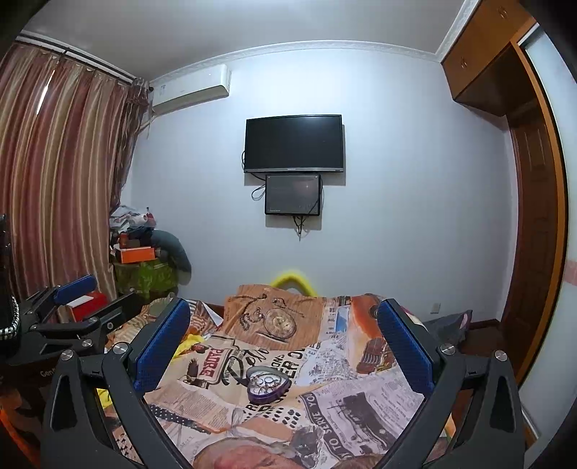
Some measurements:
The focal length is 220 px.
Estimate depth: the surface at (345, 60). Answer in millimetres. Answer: The z-distance from the camera to the surface at (345, 60) is 1385 millimetres.
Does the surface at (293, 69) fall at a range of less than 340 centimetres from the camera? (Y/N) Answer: Y.
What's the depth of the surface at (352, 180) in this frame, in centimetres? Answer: Looking through the camera, the surface at (352, 180) is about 150.7 centimetres away.
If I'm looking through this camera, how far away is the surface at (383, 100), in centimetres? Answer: The estimated depth of the surface at (383, 100) from the camera is 137.4 centimetres.
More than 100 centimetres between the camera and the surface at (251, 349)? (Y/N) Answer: N.
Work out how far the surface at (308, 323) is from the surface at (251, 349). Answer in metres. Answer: The Euclidean distance from the surface at (308, 323) to the surface at (251, 349) measures 0.273 metres.
